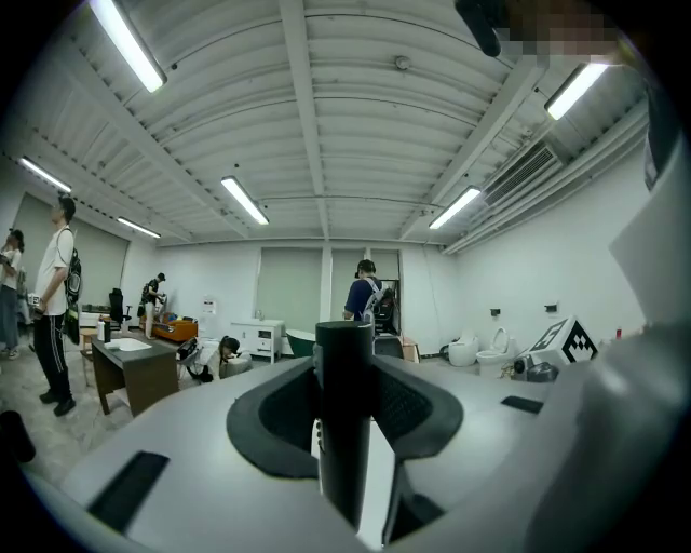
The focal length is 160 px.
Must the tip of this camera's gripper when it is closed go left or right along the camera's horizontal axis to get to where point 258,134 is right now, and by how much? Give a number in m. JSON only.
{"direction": "left", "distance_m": 0.882}

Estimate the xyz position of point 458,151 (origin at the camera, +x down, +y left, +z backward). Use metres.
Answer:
(-1.439, -1.336, -1.341)

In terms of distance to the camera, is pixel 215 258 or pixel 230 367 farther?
pixel 215 258

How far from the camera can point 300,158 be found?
5.485 ft

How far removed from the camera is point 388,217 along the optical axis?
299.9cm

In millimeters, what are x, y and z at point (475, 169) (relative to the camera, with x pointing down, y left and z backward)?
(-1400, -1732, -1508)

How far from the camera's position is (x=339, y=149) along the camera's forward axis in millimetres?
1558

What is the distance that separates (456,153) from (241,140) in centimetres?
243.9

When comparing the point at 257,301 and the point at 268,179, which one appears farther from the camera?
the point at 257,301

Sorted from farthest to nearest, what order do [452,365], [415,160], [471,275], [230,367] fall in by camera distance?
[471,275] > [452,365] > [230,367] > [415,160]

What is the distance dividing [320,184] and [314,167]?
0.319m

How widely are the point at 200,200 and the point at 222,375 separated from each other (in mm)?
2655

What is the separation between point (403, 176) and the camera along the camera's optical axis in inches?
75.16

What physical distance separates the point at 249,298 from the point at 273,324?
3.067ft

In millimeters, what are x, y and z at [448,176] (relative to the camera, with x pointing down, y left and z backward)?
(-1247, -1324, -1606)

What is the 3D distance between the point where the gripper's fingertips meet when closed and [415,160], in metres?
2.278

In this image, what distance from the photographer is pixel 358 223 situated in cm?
325.8

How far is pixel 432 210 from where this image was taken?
254.0cm

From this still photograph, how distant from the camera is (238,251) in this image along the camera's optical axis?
11.640 ft

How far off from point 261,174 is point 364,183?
1.429 meters

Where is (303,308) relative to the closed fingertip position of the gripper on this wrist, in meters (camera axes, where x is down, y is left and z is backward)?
(0.637, 0.838, -3.383)

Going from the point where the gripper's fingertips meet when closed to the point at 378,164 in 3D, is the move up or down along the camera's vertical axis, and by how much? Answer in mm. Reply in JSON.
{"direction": "up", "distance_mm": 1449}

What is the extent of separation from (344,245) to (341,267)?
1.669 feet

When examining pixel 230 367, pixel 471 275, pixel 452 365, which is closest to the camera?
pixel 230 367

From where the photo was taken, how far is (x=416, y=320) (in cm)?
337.4

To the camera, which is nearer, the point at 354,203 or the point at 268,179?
the point at 268,179

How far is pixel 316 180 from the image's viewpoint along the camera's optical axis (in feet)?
6.038
